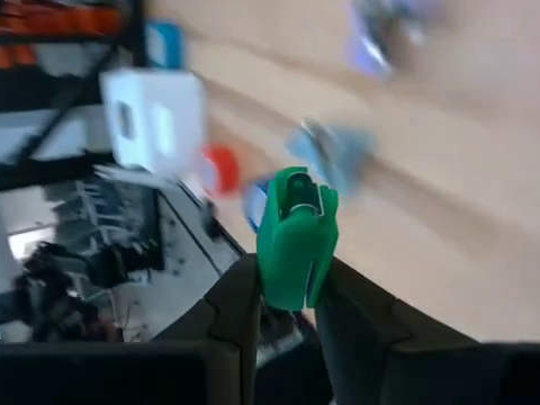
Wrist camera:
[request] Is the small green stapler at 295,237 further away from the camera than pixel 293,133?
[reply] No
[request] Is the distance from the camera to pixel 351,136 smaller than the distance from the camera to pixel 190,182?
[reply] Yes
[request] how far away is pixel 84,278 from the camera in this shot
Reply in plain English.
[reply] Approximately 70.2 cm.
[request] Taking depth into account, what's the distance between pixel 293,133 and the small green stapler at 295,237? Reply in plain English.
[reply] Straight line: 24.6 cm.
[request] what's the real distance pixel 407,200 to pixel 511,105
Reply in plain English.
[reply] Looks like 7.8 cm.
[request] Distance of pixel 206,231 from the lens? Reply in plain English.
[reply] Close to 52.1 cm.
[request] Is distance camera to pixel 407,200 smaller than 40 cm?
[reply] Yes
